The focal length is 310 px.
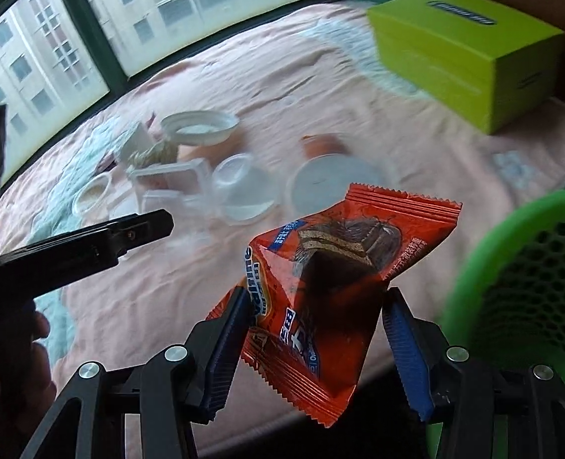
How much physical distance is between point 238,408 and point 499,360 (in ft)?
0.951

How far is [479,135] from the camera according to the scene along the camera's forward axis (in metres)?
0.244

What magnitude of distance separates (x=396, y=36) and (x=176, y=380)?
1.229ft

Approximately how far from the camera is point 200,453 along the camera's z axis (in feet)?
0.533

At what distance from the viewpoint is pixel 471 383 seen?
58 millimetres

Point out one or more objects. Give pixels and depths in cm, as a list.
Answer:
- orange snack wrapper (328,283): 10.8 cm

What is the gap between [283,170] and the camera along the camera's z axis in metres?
0.291

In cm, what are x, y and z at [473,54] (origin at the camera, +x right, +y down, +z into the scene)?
(15.9, -14.9, 19.3)

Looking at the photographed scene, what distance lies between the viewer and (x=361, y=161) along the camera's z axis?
0.843 ft

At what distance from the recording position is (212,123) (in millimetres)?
367

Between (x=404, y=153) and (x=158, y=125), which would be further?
(x=158, y=125)

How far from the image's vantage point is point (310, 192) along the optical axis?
0.249 m

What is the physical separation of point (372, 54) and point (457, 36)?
8.22 inches

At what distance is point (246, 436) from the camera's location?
0.164 meters

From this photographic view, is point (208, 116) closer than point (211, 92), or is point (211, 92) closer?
point (208, 116)

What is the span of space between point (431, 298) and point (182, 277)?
0.196 metres

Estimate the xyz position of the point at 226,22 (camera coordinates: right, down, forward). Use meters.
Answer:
(-0.158, -0.527, 0.653)

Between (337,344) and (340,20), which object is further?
(340,20)
